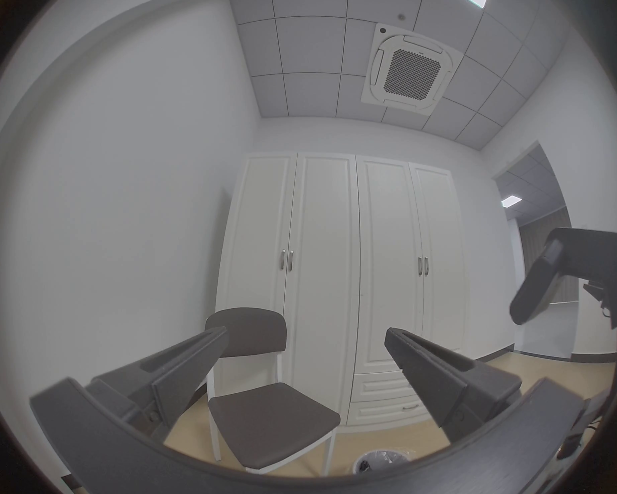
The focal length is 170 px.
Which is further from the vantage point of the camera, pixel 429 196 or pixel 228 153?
pixel 228 153

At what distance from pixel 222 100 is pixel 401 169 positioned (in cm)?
146.2

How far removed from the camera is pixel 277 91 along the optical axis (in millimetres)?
1534

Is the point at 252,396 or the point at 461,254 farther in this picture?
the point at 461,254

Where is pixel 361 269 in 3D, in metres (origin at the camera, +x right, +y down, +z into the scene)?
(0.289, 0.122, 0.920)

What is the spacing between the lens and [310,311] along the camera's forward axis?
34.49 inches

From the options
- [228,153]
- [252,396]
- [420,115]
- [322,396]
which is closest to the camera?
[252,396]

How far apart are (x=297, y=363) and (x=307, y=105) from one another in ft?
8.21

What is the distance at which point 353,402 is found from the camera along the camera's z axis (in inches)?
29.66

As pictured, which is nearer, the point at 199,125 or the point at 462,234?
the point at 199,125

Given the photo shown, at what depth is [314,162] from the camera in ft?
3.52

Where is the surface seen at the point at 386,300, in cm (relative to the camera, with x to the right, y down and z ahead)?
(42.5, 29.3, 88.2)

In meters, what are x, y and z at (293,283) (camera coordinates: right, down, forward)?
(-0.081, 0.194, 0.909)

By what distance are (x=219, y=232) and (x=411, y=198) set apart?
142.5 centimetres

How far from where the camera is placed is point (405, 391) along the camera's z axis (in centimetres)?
74.9

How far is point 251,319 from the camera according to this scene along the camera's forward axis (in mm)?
688

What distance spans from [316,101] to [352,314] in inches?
87.56

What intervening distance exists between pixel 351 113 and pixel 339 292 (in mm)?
2137

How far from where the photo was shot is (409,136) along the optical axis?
182.9 centimetres

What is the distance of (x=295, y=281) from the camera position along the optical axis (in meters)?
0.91

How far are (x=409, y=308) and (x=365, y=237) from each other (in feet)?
1.58

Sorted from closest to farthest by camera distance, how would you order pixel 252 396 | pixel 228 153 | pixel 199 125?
pixel 252 396 → pixel 199 125 → pixel 228 153

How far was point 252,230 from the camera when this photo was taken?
3.200 feet
